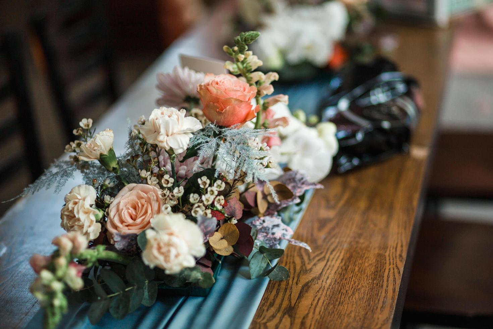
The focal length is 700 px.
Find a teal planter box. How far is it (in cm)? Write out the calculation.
Location: (192, 287)
Endpoints: (167, 295), (220, 270)
Span in the image = sqrt((220 - 167)^2 + (295 - 270)^2) = 59 px
Physical span: about 7.0 cm
Distance from the camera = focal length * physical span / span in the image = 700 * 7.0 / 59 = 83.1 cm
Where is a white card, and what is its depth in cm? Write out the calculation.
Location: (202, 64)
Endpoints: (180, 59), (225, 69)
Span in the image = sqrt((225 - 180)^2 + (69 - 59)^2) = 46 px
Physical span: about 6.2 cm
Distance from the camera = focal length * physical span / span in the image = 700 * 6.2 / 46 = 94.3 cm
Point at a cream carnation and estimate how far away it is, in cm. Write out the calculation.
Location: (172, 243)
Endpoints: (144, 263), (197, 226)
Span in the image = sqrt((197 - 144)^2 + (263 - 226)^2) = 65 px
Physical span: about 6.7 cm
Distance from the camera = focal length * physical span / span in the image = 700 * 6.7 / 65 = 72.2 cm
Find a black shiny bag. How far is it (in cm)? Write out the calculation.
Location: (371, 112)
Endpoints: (349, 170), (389, 61)
Span in the image = sqrt((389 - 349)^2 + (170 - 61)^2) = 116 px
Physical span: about 18.3 cm
Distance from the camera = focal length * physical span / span in the image = 700 * 18.3 / 116 = 110.4 cm
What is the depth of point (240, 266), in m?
0.891
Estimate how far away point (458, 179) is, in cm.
142.3
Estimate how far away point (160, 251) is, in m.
0.726
